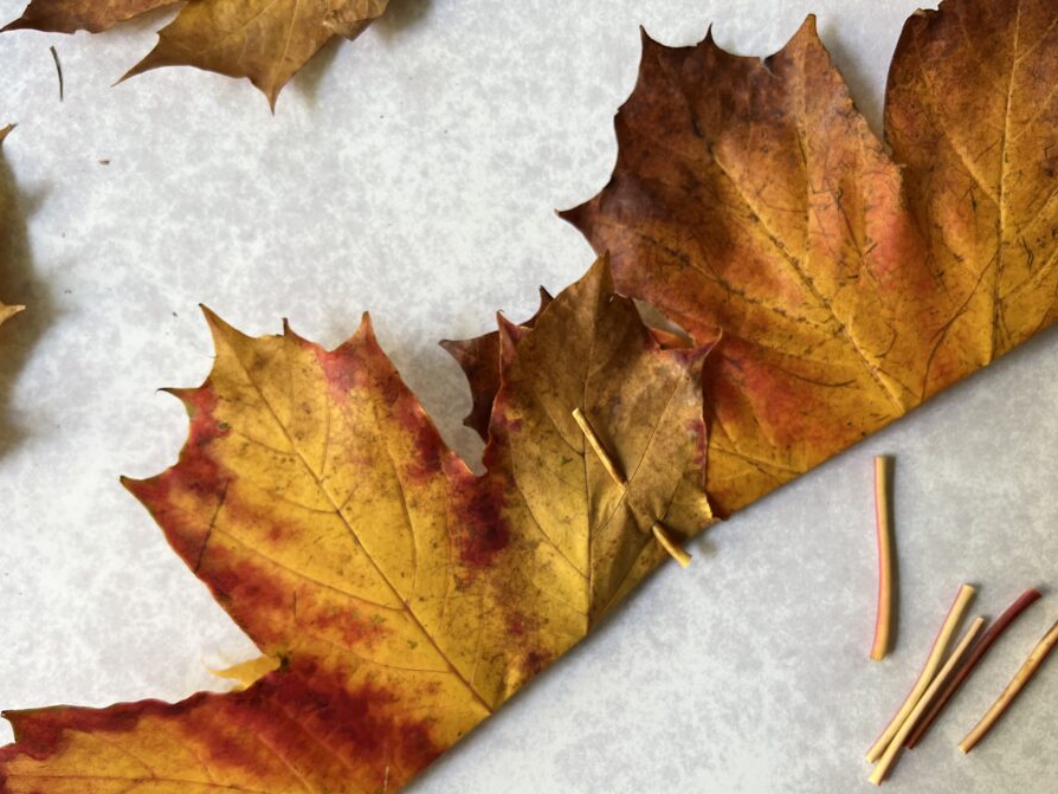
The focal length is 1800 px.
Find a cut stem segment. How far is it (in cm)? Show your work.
Position in the image: (885, 561)
Edges: (883, 454), (883, 656)
Size in pixels = 656 - 454 = 202 px
Actual size ~ 3.7 cm
Depth = focal length * actual size / size in pixels = 1800 * 3.7 / 202 = 33.0 cm
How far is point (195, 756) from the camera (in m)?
0.316
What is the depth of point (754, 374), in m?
0.323
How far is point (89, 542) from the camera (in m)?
0.340
